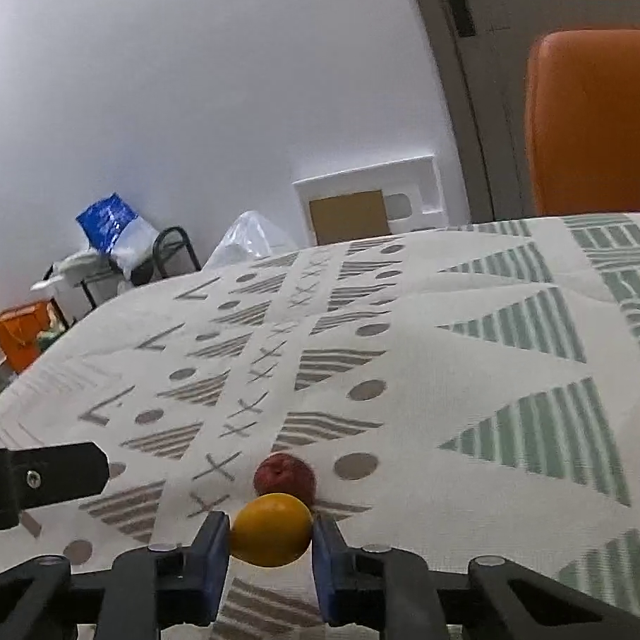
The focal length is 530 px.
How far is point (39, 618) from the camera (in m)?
0.070
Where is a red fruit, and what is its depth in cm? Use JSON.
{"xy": [280, 473], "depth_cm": 20.4}
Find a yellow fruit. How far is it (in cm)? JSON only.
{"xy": [272, 526], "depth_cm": 13.0}
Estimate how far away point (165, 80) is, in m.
1.511
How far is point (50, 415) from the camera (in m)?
0.356
